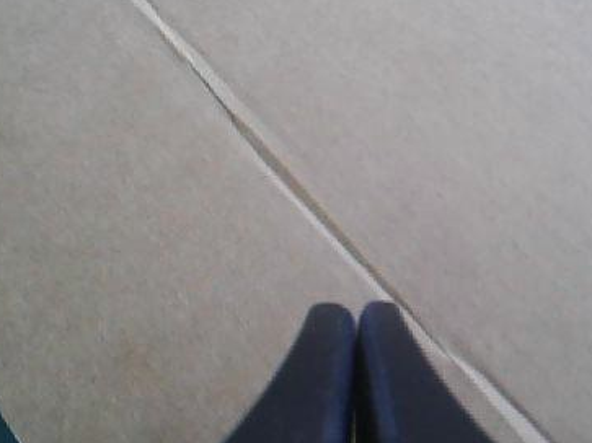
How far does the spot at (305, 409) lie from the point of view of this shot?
The range from the camera to the spot at (305, 409) is 9.0 centimeters.
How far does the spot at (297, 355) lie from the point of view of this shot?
The range from the camera to the spot at (297, 355) is 10.2 centimeters.
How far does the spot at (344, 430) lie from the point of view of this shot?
The range from the camera to the spot at (344, 430) is 9.3 centimeters.
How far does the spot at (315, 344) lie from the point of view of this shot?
The range from the camera to the spot at (315, 344) is 10.5 centimeters.
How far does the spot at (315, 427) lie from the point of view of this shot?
The range from the camera to the spot at (315, 427) is 8.6 centimeters.
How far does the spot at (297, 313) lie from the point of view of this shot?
The range from the camera to the spot at (297, 313) is 23.8 centimeters.
